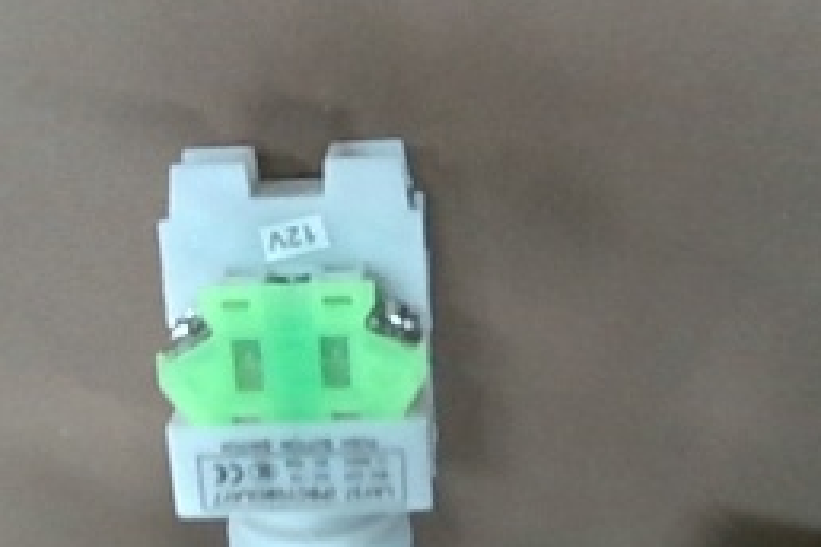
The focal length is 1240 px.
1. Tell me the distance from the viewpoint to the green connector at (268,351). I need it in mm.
173
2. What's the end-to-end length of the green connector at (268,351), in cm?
3.7
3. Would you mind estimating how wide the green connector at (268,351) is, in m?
0.020
